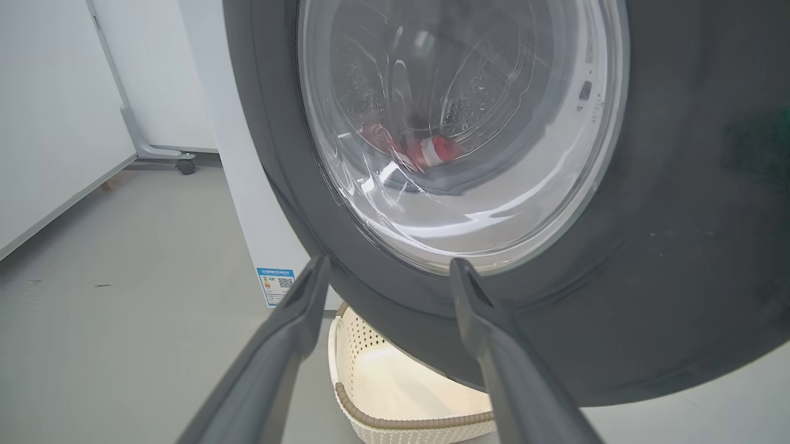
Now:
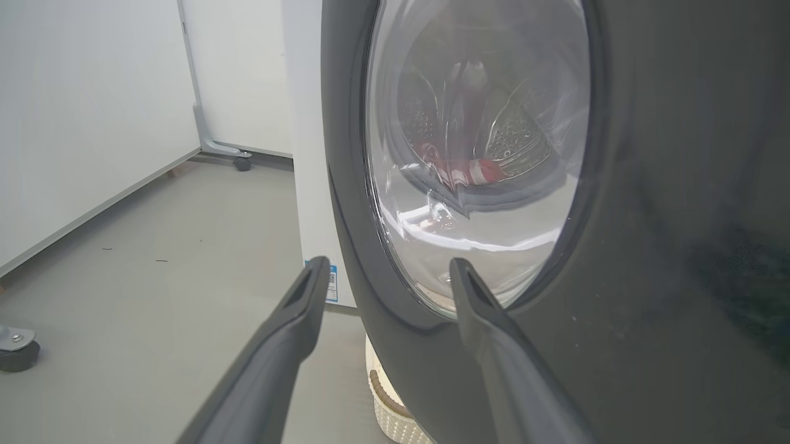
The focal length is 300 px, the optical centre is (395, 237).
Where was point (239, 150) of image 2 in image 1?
[180, 152]
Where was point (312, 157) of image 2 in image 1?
[243, 156]
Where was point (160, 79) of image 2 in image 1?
[74, 82]
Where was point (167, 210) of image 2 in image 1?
[105, 228]
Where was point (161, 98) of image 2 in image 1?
[79, 104]
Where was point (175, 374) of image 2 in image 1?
[128, 411]
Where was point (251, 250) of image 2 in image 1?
[204, 261]
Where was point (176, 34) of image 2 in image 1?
[87, 29]
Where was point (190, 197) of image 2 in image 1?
[130, 210]
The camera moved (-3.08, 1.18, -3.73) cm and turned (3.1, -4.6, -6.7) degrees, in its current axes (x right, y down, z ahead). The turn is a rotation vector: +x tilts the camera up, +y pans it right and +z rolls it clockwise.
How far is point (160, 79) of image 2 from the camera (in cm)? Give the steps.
Same point in image 1: (74, 82)
Lens distortion: too large to triangulate
Estimated depth ≈ 86.4 cm
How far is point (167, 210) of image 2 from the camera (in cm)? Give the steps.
Same point in image 1: (105, 228)
Lens distortion: too large to triangulate
Estimated depth ≈ 88.2 cm
